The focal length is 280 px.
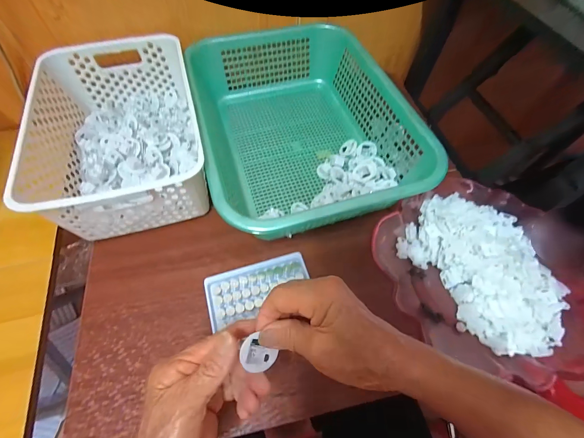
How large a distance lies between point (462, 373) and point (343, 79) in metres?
0.50

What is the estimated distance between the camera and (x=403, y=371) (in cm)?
18.9

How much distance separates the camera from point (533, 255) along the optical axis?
0.36 m

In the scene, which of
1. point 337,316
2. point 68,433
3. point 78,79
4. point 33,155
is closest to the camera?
point 337,316

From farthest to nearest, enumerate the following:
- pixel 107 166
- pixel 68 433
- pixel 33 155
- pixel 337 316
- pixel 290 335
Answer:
pixel 107 166 → pixel 33 155 → pixel 68 433 → pixel 290 335 → pixel 337 316

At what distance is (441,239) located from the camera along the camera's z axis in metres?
0.38

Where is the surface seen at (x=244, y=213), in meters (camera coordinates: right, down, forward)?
(-0.070, -0.008, 0.419)

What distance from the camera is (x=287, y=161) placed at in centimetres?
47.7

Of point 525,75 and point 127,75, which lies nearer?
point 525,75

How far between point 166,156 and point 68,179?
13.4cm

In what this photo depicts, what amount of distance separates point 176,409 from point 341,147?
42.1 cm

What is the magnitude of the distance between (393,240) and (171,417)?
12.11 inches

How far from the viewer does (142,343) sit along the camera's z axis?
0.33m

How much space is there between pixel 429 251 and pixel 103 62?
0.59m

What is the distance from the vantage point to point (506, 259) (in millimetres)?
351

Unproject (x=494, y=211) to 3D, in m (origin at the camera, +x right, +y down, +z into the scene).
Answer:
(0.283, -0.010, 0.391)

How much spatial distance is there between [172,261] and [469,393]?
0.36m

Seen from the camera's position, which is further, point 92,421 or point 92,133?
point 92,133

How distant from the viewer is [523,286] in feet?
1.12

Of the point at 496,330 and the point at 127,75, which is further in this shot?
the point at 127,75

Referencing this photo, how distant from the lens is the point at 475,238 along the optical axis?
0.37m

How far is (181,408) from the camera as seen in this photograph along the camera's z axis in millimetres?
196

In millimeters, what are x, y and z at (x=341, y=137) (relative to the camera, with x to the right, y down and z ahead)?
(89, -146, 505)
